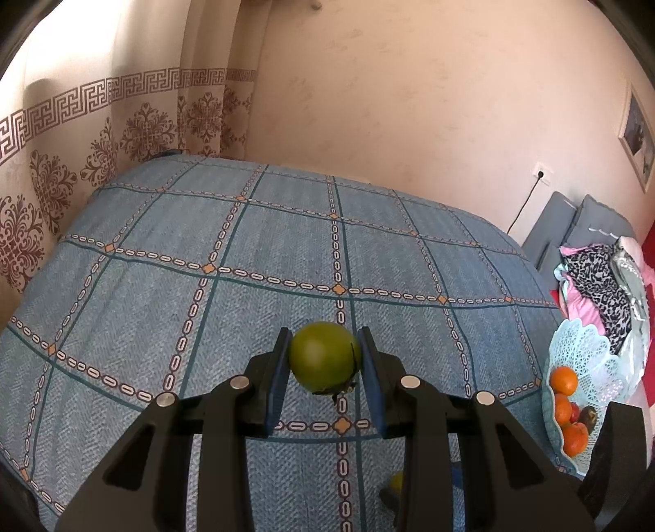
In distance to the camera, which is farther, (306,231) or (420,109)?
(420,109)

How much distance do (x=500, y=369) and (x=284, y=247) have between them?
0.912 ft

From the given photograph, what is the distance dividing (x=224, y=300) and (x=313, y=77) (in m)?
0.984

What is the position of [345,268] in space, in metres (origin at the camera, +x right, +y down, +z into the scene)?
(0.022, -0.002, 0.270)

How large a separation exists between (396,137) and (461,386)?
40.67 inches

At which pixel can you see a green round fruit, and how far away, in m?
[324, 356], 0.099 m

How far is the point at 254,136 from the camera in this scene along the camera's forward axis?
37.54 inches

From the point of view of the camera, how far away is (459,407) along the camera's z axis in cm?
6.8

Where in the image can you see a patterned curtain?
(82,164)

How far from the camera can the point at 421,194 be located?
3.679ft

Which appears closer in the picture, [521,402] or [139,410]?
[139,410]

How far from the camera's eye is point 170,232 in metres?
0.239

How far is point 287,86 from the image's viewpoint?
81.0cm

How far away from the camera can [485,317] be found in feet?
0.861

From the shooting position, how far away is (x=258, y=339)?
0.187 metres

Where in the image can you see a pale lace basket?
(586, 360)

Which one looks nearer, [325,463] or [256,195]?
[325,463]

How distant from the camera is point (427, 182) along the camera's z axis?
107.8 cm

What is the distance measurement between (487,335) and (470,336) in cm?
3.0

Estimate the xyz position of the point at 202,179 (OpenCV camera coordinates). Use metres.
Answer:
(-0.186, -0.140, 0.336)
